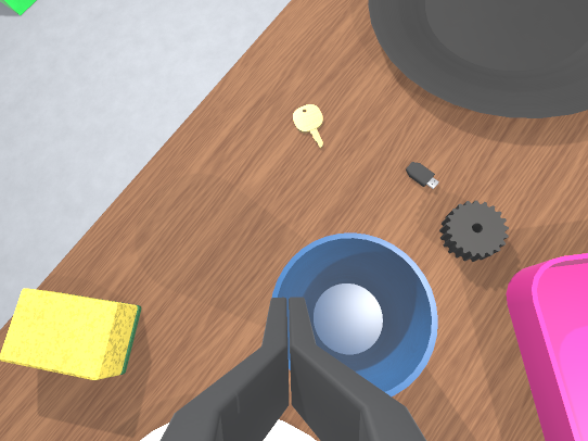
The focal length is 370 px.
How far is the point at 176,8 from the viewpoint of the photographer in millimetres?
1539

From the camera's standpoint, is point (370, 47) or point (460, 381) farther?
point (370, 47)

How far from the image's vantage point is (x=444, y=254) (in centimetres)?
30.8

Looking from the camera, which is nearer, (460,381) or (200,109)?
(460,381)

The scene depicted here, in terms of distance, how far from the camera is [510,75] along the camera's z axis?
338mm

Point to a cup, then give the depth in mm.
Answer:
(365, 306), 300 mm

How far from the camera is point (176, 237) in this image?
340 millimetres

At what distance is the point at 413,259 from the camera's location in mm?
310

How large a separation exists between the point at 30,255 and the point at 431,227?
1447 mm

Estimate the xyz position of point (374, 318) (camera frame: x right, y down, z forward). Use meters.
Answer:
(0.064, 0.078, 0.296)

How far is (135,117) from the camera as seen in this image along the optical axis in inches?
55.57

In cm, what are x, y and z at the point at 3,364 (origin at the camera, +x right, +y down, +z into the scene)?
(-25.8, 12.8, 32.6)

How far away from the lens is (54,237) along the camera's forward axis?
131.2cm

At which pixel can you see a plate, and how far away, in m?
[509, 29], 0.353 m

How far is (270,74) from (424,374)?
1.004 feet

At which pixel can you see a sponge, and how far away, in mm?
[71, 335], 284 mm

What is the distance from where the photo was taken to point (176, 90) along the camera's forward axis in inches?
56.03

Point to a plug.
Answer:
(421, 175)

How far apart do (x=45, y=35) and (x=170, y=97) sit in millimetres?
716

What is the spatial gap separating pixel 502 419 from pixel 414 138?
0.231m

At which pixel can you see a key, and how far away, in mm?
(309, 121), 353 mm

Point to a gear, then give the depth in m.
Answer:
(481,224), 0.290 m
